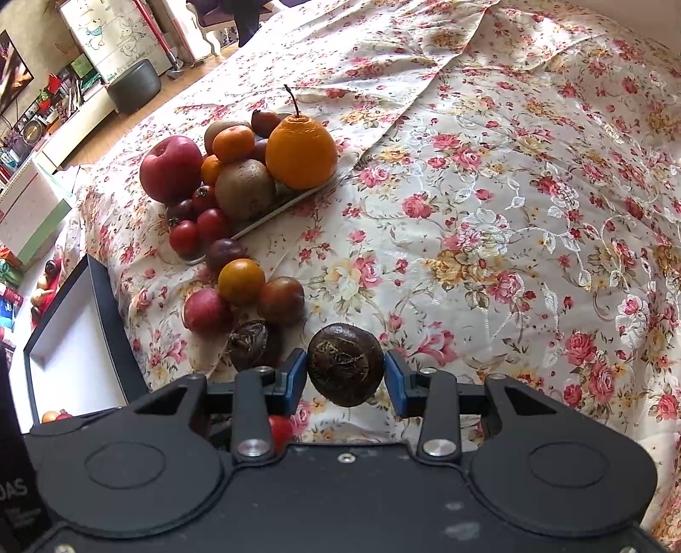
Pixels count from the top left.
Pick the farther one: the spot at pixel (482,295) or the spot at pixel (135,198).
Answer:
The spot at pixel (135,198).
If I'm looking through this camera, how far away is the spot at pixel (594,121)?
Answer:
29.1 cm.
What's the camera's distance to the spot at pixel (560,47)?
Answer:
30.1 cm.
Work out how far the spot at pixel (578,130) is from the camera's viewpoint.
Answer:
26.8 cm.
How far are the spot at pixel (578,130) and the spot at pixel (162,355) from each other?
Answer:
50.1 cm.
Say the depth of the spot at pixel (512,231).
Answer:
22.0 cm.
